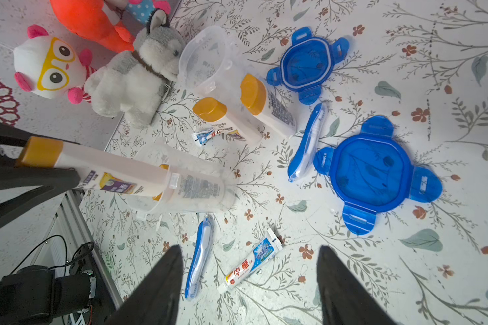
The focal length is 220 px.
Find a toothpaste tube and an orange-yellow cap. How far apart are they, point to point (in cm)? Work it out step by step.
Toothpaste tube: at (264, 251), depth ≈ 29.8 cm
Orange-yellow cap: at (253, 89), depth ≈ 23.9 cm
Difference in the image plane ≈ 19.2 cm
Depth difference = 29.8 - 23.9 = 5.9 cm
Straight-line distance = sqrt(difference in the image plane^2 + depth difference^2) = sqrt(19.2^2 + 5.9^2) = 20.1 cm
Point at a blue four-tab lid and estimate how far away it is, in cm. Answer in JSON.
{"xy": [375, 176], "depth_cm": 26.0}
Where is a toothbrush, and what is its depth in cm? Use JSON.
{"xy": [204, 230], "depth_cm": 35.0}
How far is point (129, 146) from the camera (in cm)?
55.6
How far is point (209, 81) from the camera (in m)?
0.25
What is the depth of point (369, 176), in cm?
26.2
